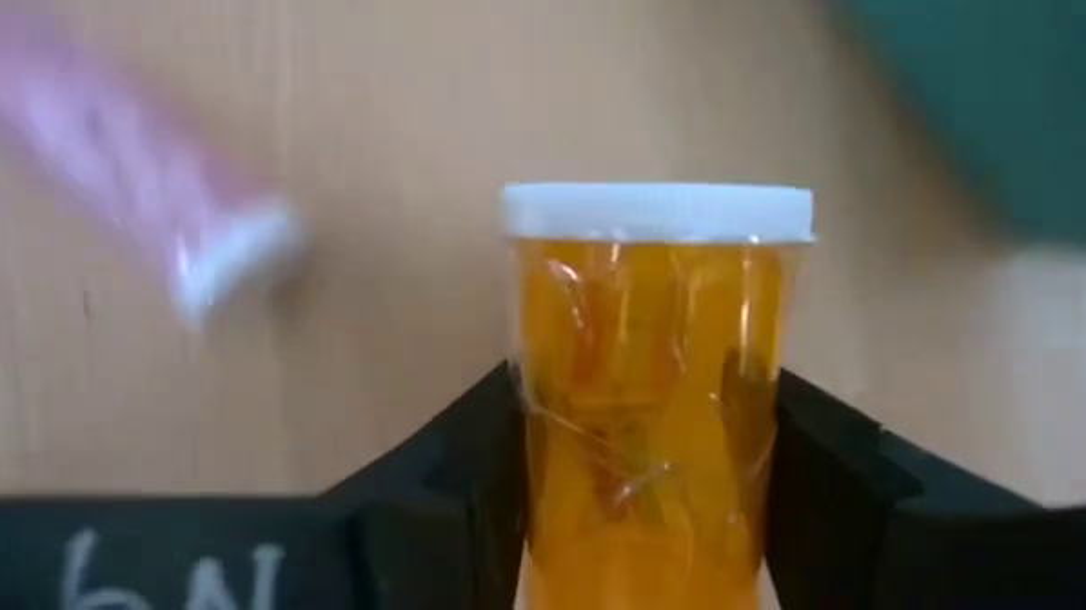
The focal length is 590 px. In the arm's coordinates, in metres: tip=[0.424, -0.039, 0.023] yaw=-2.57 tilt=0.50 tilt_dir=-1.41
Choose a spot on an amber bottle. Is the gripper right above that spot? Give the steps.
Amber bottle: pixel (654, 393)
Going straight down, the gripper lands at: (632, 382)
Offset right in the image: about -0.008 m, ignoring height (the point only appears right of the landing spot because of the viewpoint)
Offset up in the image: about 0.001 m
Image right, in the arm's axes = (cos(yaw), sin(yaw)) = (cos(-2.57), sin(-2.57)) = (-0.841, -0.541)
Image up, in the arm's axes = (-sin(yaw), cos(yaw)) = (0.541, -0.841)
Move = offset right * image right + offset up * image up = -0.008 * (-0.841, -0.541) + 0.001 * (0.541, -0.841) = (0.007, 0.003) m
New position = tip + move = (0.424, -0.039) + (0.007, 0.003) = (0.431, -0.036) m
Length of the move = sqrt(0.007^2 + 0.003^2) = 0.008 m
Lined up (within 0.02 m)? 0.008 < 0.02, so yes
